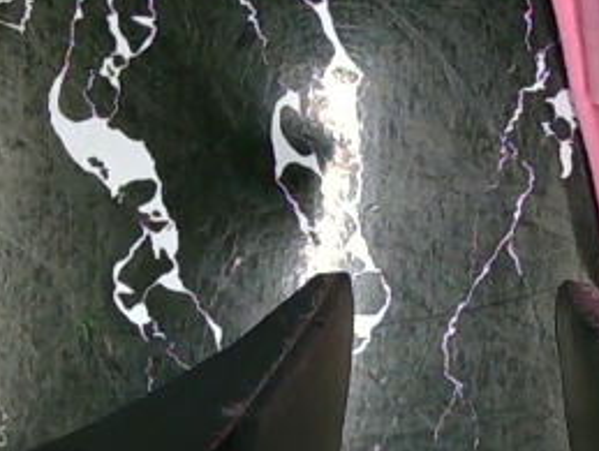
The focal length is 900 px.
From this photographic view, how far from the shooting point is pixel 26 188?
239 millimetres

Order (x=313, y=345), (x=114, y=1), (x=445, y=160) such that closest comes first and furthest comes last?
(x=313, y=345), (x=114, y=1), (x=445, y=160)

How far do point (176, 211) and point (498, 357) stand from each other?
0.104m

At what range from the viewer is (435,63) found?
24.7cm

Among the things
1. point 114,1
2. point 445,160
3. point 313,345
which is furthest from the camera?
point 445,160

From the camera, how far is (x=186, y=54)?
23.8 cm

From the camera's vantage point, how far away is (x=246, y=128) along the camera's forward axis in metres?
0.244

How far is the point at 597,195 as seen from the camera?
0.263 meters

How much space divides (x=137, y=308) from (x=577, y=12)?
142 millimetres

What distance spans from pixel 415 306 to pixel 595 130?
0.073 metres

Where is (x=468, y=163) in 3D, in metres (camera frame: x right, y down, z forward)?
(0.048, -0.018, 0.255)

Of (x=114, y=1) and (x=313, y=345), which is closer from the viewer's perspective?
(x=313, y=345)

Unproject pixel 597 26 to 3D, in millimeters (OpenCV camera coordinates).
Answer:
(79, -53, 229)

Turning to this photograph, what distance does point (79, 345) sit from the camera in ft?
0.820

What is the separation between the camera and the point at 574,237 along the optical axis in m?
0.265

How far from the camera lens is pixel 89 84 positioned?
9.28 inches

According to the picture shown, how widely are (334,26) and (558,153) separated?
2.99 inches

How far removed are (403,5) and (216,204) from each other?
7.3 centimetres

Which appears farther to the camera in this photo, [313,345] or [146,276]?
[146,276]

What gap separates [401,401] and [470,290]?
0.039m

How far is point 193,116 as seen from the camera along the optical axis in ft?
0.791

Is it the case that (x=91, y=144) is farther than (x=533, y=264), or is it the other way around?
(x=533, y=264)

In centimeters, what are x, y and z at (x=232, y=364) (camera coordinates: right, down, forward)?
(-0.7, 1.6, 10.5)
